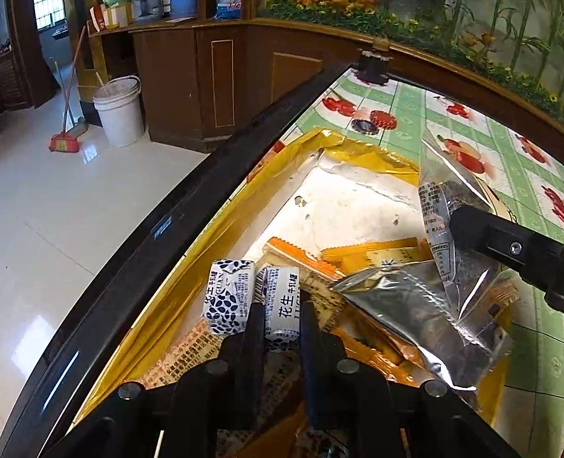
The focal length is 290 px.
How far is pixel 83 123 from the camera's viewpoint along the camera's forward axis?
1.735m

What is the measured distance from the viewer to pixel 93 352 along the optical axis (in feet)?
0.453

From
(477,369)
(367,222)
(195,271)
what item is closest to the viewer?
(477,369)

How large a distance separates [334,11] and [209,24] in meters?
0.546

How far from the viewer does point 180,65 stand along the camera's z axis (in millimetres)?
1168

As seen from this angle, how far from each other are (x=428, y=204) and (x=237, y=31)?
1.338 m

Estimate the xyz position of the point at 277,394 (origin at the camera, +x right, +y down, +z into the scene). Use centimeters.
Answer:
(-0.2, 6.7, 10.3)

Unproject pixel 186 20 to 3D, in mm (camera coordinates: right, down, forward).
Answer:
(-455, -1001, 1056)

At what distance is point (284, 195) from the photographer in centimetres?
22.4

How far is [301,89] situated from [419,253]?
0.313 metres

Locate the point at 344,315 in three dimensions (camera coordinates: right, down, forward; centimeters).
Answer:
(3.0, 4.2, 13.3)

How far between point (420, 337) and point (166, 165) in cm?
156.8

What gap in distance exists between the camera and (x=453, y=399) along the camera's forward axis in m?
0.057

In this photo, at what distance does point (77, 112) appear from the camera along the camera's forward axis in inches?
70.02

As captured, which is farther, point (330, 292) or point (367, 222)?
point (367, 222)

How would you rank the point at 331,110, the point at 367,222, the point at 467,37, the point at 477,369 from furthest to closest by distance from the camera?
the point at 467,37, the point at 331,110, the point at 367,222, the point at 477,369

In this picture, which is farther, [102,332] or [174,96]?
[174,96]

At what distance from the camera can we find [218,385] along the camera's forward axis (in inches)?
2.73

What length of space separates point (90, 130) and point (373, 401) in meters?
2.359

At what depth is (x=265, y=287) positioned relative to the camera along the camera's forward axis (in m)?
0.118

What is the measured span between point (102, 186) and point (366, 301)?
62.81 inches

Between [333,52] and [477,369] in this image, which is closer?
[477,369]

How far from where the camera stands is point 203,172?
0.259 meters
